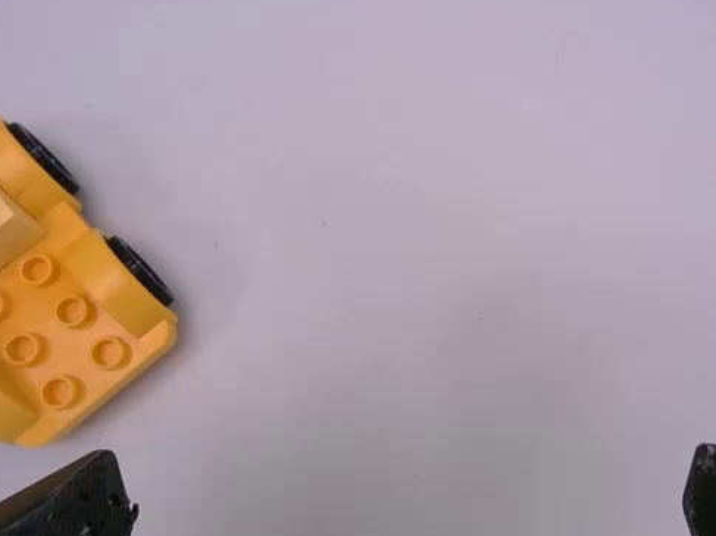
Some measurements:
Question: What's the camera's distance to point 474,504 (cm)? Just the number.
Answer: 18.1

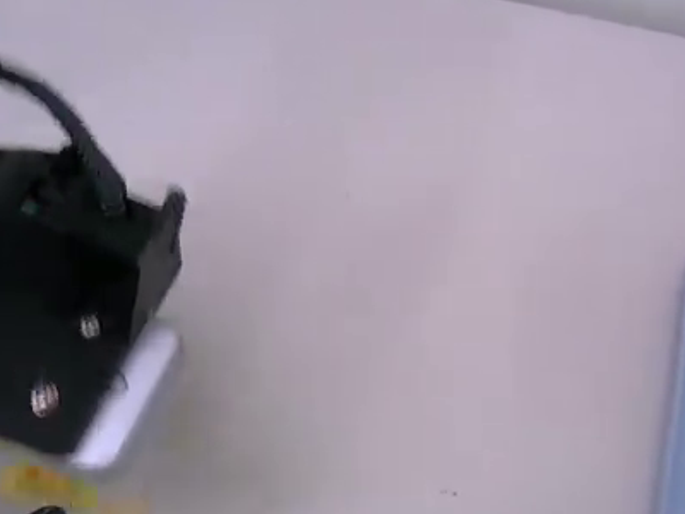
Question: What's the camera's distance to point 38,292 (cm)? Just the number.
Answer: 17.4

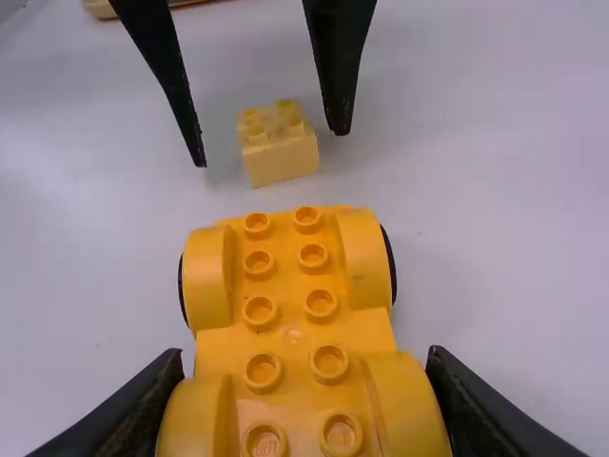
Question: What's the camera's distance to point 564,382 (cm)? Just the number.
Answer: 10.2

